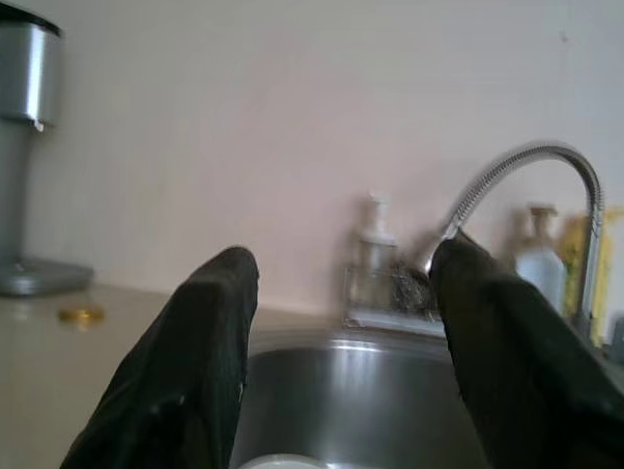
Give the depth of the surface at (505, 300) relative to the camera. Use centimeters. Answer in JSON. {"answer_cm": 7.0}
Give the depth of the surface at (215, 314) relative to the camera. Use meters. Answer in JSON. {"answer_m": 0.067}
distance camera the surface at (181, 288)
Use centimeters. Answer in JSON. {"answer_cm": 7.4}
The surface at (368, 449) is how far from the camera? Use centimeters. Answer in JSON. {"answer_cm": 48.4}
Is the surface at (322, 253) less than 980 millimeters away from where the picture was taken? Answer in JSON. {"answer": true}
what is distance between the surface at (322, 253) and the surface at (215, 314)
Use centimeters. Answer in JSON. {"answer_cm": 55.7}
